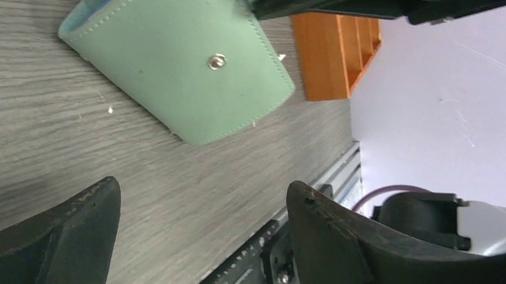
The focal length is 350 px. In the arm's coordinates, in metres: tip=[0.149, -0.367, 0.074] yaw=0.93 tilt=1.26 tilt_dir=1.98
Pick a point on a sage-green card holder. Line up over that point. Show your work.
Sage-green card holder: at (161, 26)
Going straight down, the gripper lands at: (108, 188)
Gap right in the picture: about -0.012 m, after correcting for the viewing angle (in raw pixels, the point is right of the landing spot)
Gap up in the picture: about 0.072 m
Picture right, in the arm's axes = (cos(yaw), sin(yaw)) = (cos(0.93), sin(0.93)) = (0.598, 0.802)
Picture up, in the arm's axes = (-sin(yaw), cos(yaw)) = (-0.802, 0.598)
Move = gap right * picture right + gap up * picture up = -0.012 * (0.598, 0.802) + 0.072 * (-0.802, 0.598) = (-0.065, 0.033) m
Target = tip + move = (0.149, -0.367) + (-0.065, 0.033) = (0.084, -0.334) m
Length of the move = sqrt((-0.065)^2 + 0.033^2) = 0.073 m
Lined up before moving (within 0.02 m)? 0.073 >= 0.02, so no
